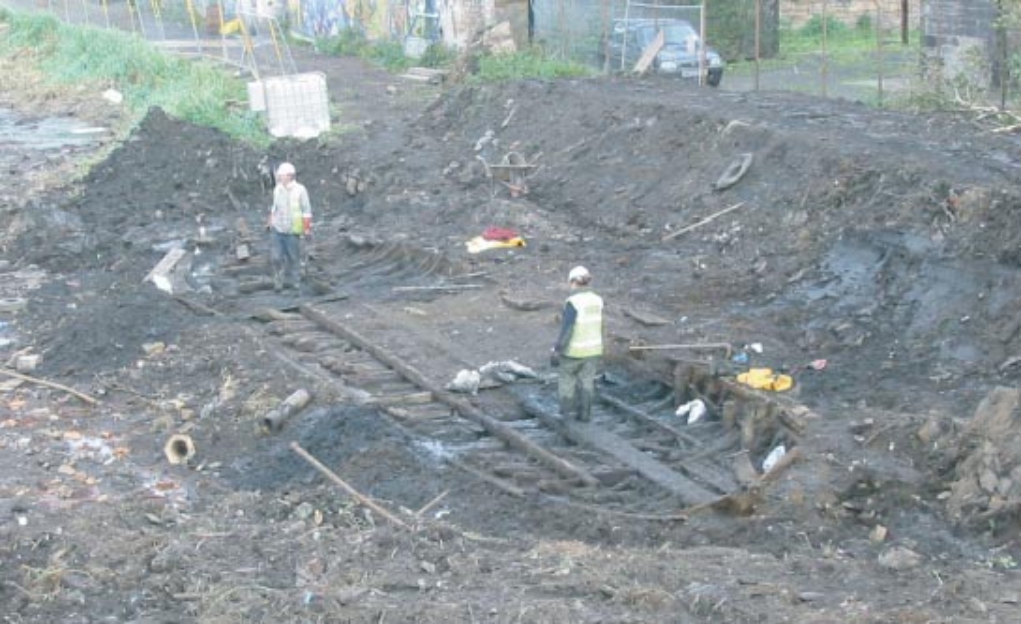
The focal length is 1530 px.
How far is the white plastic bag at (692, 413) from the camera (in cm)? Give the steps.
Edge pixels: (675, 416), (704, 402)
Real size: about 32.9 cm
Apparent size = sqrt((704 - 675)^2 + (416 - 402)^2) = 32 px
Distance from the camera = focal length * real size / apparent size = 1530 * 32.9 / 32 = 1573.0 cm
